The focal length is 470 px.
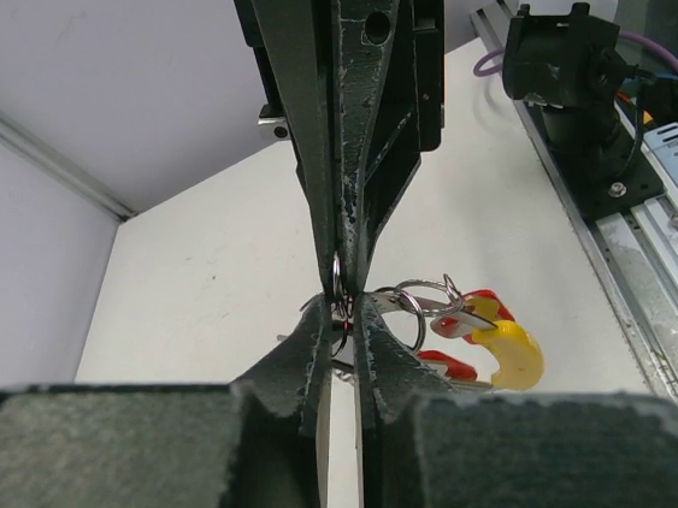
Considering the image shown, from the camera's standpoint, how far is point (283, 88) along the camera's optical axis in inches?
5.65

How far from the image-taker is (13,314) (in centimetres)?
68.2

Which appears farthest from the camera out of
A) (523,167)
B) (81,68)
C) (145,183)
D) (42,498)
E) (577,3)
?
(145,183)

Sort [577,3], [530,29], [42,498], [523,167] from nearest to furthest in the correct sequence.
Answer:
[42,498] → [577,3] → [530,29] → [523,167]

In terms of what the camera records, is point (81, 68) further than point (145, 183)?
No

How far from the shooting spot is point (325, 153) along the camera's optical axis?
14.2cm

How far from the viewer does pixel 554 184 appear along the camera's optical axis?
0.461 m

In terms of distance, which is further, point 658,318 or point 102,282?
point 102,282

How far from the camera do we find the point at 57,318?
0.737 metres

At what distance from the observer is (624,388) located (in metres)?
0.345

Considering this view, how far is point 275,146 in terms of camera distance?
74.5 cm

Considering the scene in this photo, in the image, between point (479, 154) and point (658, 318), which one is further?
point (479, 154)

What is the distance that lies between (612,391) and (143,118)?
744 mm

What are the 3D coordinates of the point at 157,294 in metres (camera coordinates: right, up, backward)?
(-0.270, -0.060, -0.704)

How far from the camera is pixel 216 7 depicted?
24.91 inches

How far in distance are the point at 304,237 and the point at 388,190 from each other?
1.422 feet

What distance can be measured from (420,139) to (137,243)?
72.2 cm

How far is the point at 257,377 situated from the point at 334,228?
0.224ft

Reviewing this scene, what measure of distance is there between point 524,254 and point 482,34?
359mm

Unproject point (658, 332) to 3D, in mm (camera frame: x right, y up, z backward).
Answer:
(244, -60, -353)

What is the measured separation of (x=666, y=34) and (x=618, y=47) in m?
0.077

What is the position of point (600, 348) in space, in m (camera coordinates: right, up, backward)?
(0.206, -0.074, -0.366)

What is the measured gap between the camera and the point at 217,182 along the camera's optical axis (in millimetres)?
778
